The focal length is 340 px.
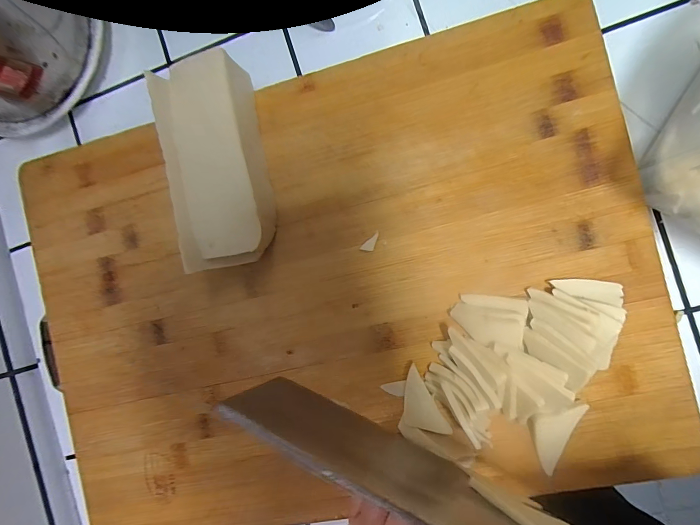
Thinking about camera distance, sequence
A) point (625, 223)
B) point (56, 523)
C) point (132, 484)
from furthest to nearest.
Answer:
1. point (56, 523)
2. point (132, 484)
3. point (625, 223)

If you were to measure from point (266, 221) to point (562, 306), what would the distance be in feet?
0.644

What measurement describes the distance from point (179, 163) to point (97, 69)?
158 mm

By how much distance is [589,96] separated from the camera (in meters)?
0.216

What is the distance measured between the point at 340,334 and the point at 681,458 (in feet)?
0.747

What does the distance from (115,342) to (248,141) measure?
18.8cm

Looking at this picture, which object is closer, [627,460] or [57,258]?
[627,460]

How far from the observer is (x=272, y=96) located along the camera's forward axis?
9.72 inches

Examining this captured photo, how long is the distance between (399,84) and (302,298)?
0.165 meters

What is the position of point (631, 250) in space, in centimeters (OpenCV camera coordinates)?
(17.9, -0.8, 21.4)

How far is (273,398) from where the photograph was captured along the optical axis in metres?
0.180

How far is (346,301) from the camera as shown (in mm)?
240

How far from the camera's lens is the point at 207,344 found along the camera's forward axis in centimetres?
25.3

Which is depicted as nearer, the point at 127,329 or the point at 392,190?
the point at 392,190

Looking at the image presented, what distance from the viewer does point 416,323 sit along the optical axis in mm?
235

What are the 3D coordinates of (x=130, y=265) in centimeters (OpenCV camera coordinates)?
(-16.9, 0.3, 26.0)

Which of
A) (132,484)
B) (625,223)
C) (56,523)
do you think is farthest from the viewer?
(56,523)

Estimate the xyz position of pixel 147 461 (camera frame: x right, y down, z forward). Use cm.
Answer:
(-15.4, 15.2, 25.5)

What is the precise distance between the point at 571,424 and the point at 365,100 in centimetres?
25.3

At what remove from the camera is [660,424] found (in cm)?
21.2

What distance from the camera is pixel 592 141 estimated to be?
0.708 feet

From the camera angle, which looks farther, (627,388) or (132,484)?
(132,484)

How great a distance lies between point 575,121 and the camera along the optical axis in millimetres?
218
